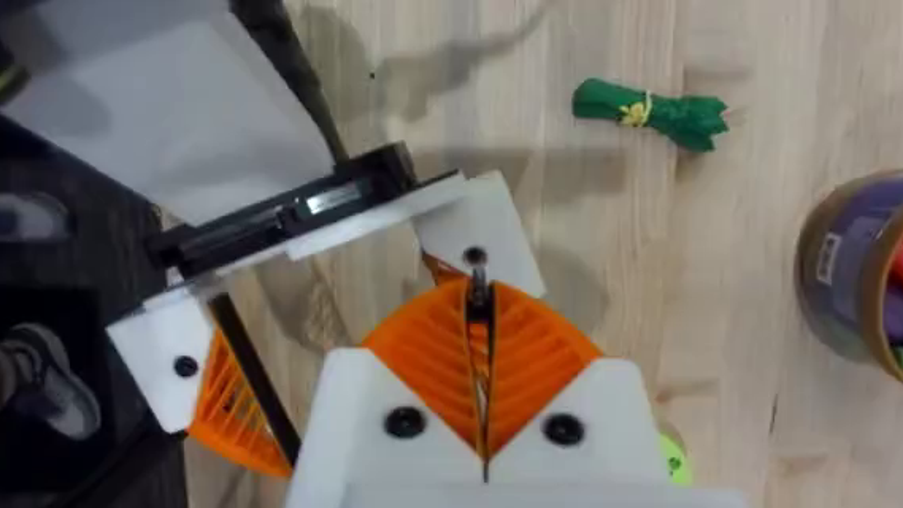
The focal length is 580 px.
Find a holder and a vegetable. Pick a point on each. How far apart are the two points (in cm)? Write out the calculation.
Holder: pixel (851, 273), depth ~ 34.3 cm
Vegetable: pixel (649, 113), depth ~ 37.7 cm
Gap across the image ~ 15.1 cm
Depth gap = 37.7 - 34.3 = 3.4 cm
Total distance = sqrt(gap across the image**2 + depth gap**2) = sqrt(15.1**2 + 3.4**2) = 15.5 cm
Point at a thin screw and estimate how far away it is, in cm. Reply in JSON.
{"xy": [478, 289], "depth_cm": 18.9}
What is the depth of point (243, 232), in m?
0.22
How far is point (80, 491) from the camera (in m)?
0.29
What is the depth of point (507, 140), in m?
0.40
